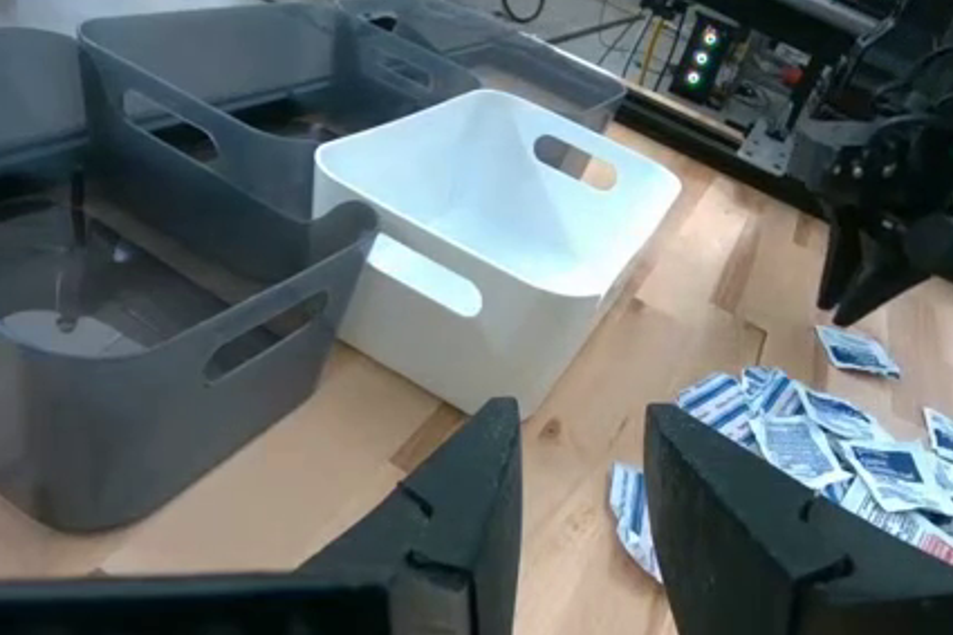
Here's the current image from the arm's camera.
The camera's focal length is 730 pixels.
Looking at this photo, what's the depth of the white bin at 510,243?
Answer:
Approximately 18.9 in
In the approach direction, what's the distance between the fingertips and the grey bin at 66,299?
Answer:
Approximately 8.6 in
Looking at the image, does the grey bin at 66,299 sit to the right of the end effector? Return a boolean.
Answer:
False
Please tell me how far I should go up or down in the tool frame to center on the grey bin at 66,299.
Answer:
Down: 2.3 in
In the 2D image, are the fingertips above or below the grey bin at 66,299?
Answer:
Below
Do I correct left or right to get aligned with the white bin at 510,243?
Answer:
Left
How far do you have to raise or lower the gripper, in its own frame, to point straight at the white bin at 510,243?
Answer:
Down: 2.9 in
